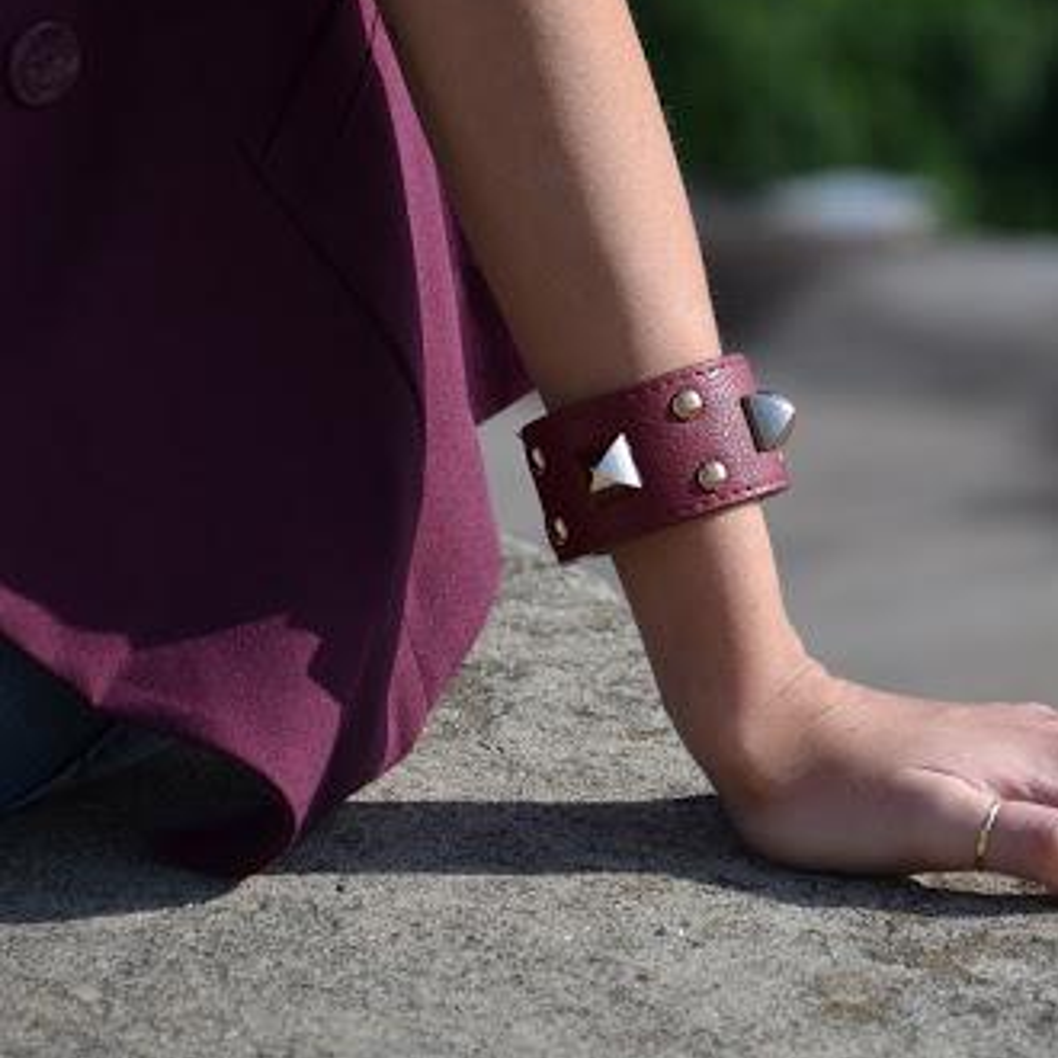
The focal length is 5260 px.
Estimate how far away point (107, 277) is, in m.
1.329
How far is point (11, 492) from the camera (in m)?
1.322
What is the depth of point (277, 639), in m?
1.347
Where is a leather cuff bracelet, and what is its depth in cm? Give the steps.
Pixel: (655, 453)
Endpoints: (540, 495), (793, 408)
Size in the image = √((793 − 540)² + (495 − 408)²) = 268 px
Real size ≈ 6.9 cm
Distance = focal length × real size / size in the image = 5260 × 6.9 / 268 = 135.4 cm
